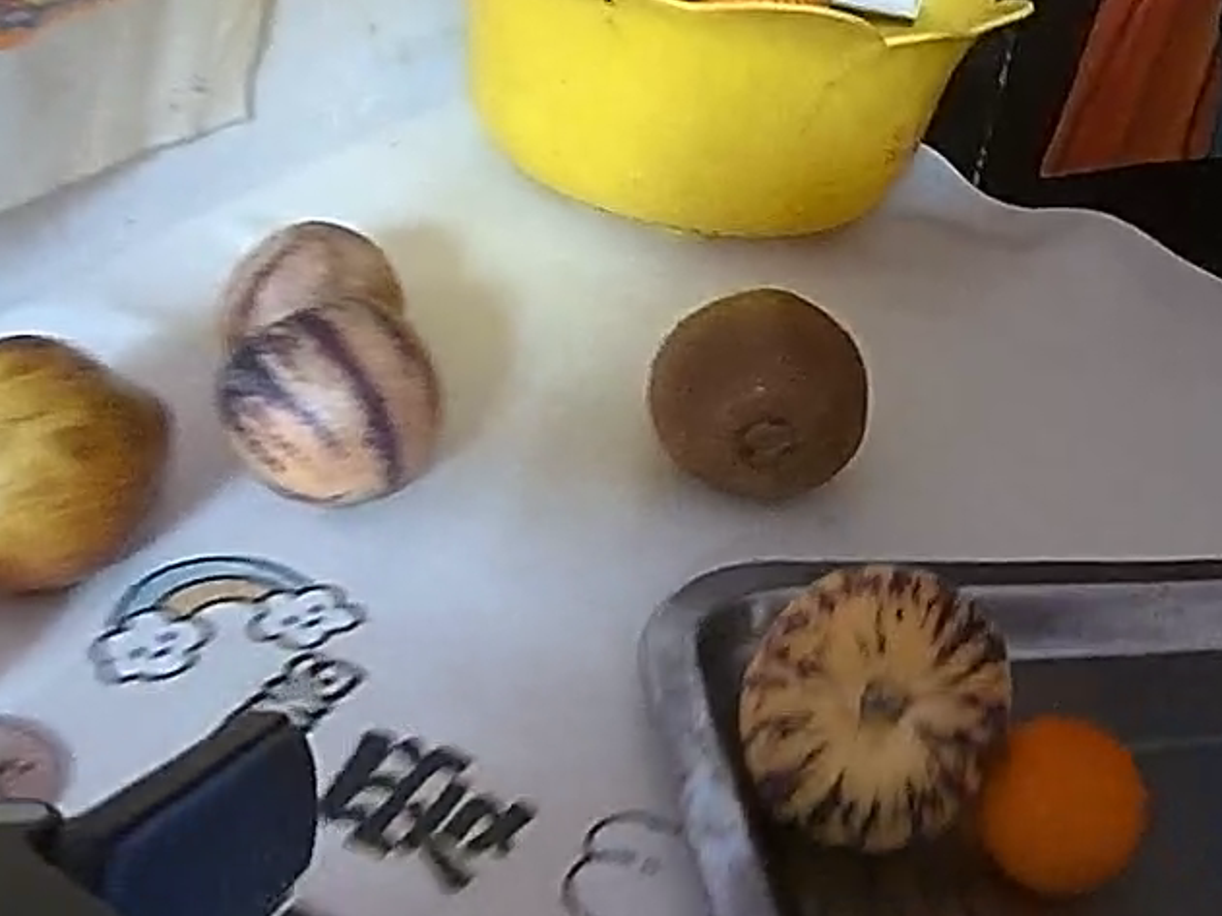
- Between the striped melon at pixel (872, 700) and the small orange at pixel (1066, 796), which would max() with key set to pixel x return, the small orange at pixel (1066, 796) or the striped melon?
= the small orange
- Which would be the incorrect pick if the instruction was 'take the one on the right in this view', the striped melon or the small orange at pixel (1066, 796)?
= the striped melon
